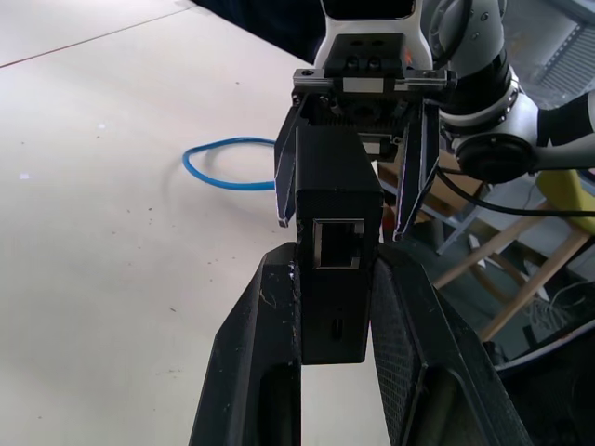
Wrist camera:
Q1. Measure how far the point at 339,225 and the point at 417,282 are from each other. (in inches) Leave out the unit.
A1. 0.9

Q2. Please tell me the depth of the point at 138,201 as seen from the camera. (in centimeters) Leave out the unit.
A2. 25.6

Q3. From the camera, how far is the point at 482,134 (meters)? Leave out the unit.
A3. 0.291

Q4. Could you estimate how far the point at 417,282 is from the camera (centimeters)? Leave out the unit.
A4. 7.5

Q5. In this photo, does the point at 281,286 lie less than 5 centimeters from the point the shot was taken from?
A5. no

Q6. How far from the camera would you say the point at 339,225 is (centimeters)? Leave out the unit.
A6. 8.8

